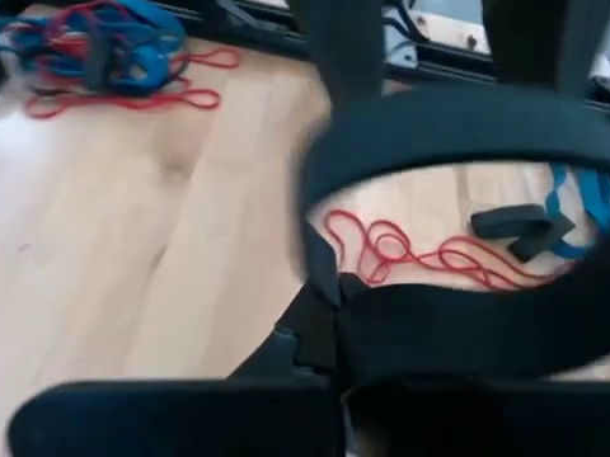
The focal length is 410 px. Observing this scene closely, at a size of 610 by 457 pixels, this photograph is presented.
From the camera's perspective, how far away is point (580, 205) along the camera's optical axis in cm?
41.0

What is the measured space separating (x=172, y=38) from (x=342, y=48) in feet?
1.28

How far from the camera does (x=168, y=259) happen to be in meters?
0.29

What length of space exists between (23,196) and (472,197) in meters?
0.38

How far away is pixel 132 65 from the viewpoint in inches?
14.73

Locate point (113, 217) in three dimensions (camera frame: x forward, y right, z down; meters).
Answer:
(0.301, -0.143, -0.008)

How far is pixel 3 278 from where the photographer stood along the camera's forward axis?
10.18 inches

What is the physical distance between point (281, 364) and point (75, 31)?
44.2 centimetres

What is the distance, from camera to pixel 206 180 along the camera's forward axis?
0.34 meters

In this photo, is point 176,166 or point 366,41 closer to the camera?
point 366,41

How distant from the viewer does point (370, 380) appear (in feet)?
0.23

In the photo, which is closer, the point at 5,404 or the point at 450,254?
the point at 5,404

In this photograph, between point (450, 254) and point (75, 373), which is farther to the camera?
point (450, 254)

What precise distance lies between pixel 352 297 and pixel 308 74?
41.3 cm

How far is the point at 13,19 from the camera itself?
1.208ft

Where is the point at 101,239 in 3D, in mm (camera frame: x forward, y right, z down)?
(289, -146, 8)

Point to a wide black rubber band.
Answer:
[461, 133]

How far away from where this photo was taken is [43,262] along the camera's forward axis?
271 mm
